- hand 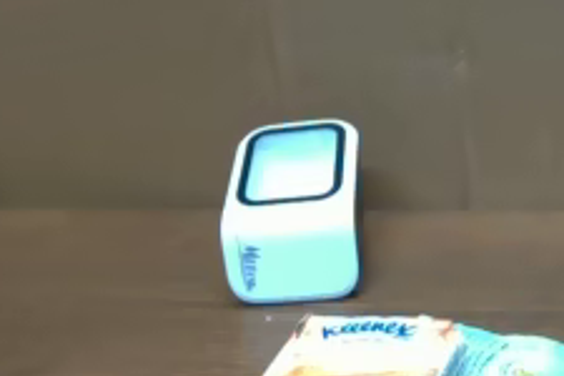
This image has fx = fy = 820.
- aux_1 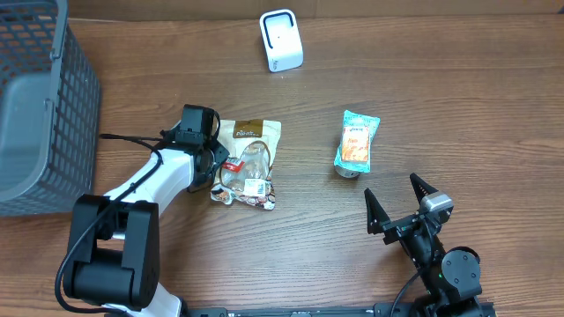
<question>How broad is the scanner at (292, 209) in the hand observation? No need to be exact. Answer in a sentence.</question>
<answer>The real width of the scanner at (292, 209) in the hand observation is roughly 92 mm.</answer>
